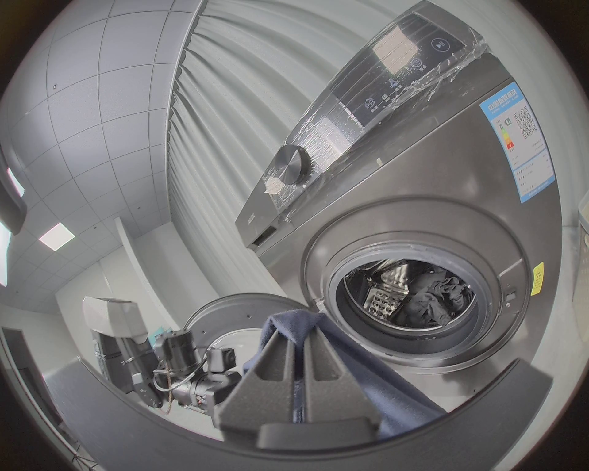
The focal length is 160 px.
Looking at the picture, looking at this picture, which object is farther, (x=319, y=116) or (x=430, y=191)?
(x=319, y=116)

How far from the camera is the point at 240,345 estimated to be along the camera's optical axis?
327mm

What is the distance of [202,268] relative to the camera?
3.046m

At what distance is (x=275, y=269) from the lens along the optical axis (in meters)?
0.417

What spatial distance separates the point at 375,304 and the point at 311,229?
48.3 centimetres

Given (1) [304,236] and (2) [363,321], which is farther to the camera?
(2) [363,321]

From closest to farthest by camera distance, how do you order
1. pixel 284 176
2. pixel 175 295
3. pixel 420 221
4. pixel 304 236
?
pixel 420 221 < pixel 284 176 < pixel 304 236 < pixel 175 295

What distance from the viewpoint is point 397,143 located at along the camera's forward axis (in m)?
0.136

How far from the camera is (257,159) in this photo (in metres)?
0.949

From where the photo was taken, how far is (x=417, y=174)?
0.460 feet

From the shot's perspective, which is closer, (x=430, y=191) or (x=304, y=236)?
(x=430, y=191)

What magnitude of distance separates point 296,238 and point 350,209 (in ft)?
0.411

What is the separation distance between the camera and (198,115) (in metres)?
1.131

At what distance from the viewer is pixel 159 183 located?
2.292 m

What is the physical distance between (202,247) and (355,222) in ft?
9.307

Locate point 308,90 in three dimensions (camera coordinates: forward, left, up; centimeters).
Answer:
(59.0, -6.3, 68.2)

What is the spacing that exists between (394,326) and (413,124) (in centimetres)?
46.2

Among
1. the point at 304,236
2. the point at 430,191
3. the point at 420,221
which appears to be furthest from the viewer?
the point at 304,236

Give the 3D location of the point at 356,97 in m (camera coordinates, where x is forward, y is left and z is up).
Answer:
(0.136, -0.068, 0.155)

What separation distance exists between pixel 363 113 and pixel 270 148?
841 mm

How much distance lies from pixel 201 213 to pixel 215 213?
43.4cm

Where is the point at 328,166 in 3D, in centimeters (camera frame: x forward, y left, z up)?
(19.4, -4.4, 8.9)

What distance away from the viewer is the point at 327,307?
1.207 feet
